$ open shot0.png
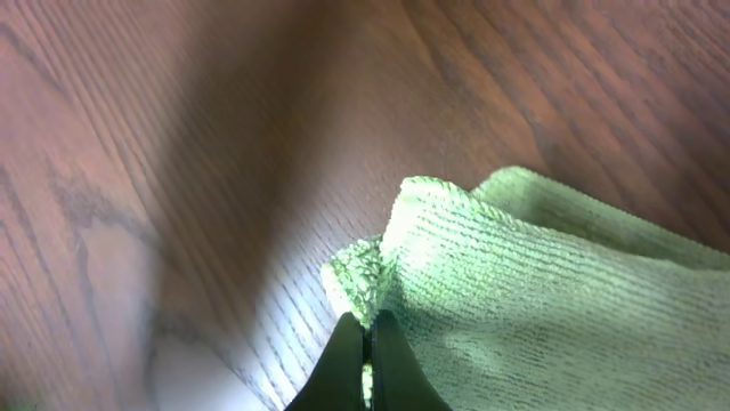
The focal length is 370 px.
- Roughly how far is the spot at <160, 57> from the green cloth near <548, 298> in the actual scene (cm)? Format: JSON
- {"value_cm": 25.3}
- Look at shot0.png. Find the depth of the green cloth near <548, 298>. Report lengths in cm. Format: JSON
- {"value_cm": 15.2}
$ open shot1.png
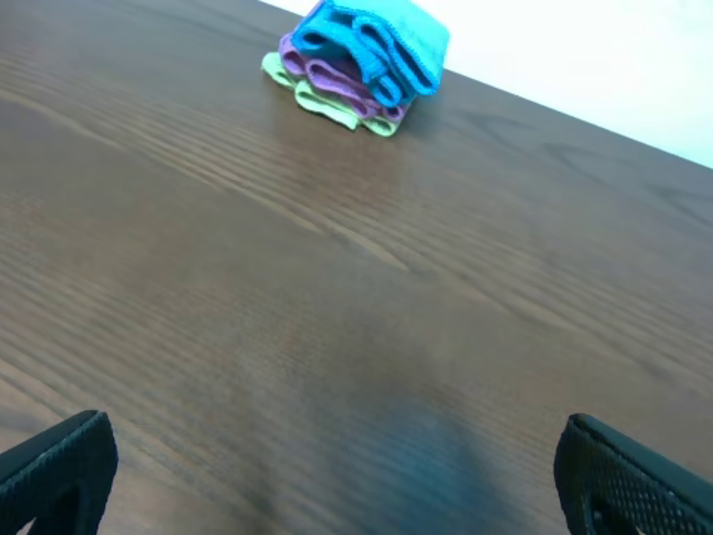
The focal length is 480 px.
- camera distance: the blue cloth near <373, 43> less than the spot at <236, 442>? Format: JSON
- {"value": false}
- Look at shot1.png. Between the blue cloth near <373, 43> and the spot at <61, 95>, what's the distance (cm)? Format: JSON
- {"value_cm": 24.9}
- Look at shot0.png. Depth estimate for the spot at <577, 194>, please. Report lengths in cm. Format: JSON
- {"value_cm": 17.2}
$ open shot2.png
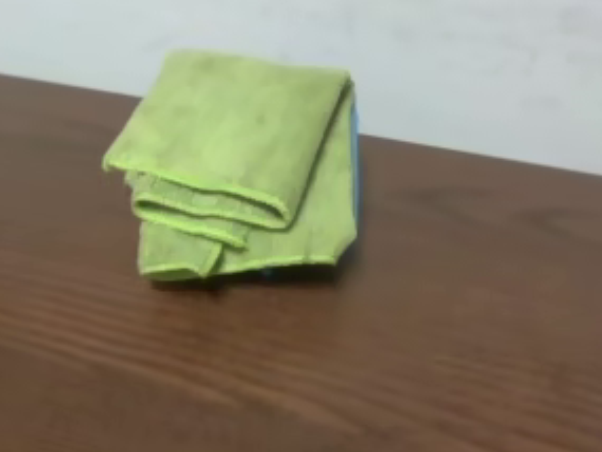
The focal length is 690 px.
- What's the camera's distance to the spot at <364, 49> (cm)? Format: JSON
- {"value_cm": 63.8}
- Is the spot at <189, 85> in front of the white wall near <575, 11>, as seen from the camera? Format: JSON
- {"value": true}
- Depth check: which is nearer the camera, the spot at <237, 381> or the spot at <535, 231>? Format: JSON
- {"value": "spot at <237, 381>"}
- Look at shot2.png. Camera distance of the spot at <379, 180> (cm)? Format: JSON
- {"value_cm": 55.4}
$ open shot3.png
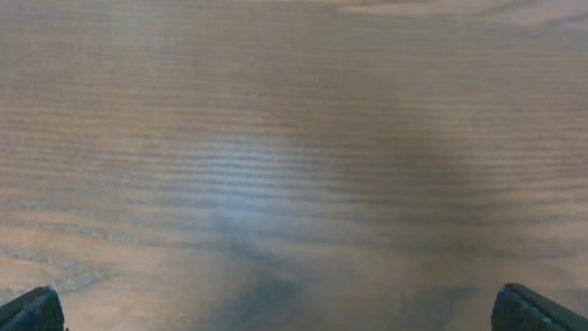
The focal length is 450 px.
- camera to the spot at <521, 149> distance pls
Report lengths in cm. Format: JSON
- {"value_cm": 24.7}
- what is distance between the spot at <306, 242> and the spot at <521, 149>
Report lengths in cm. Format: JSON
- {"value_cm": 13.3}
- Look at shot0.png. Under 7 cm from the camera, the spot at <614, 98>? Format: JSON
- {"value": false}
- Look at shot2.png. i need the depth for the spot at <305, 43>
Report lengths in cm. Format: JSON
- {"value_cm": 65.0}
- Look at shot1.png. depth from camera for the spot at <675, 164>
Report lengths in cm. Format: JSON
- {"value_cm": 54.5}
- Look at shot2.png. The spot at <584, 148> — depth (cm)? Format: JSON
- {"value_cm": 62.1}
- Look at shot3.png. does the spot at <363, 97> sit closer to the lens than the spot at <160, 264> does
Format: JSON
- {"value": false}
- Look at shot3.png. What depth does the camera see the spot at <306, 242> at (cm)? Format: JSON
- {"value_cm": 20.3}
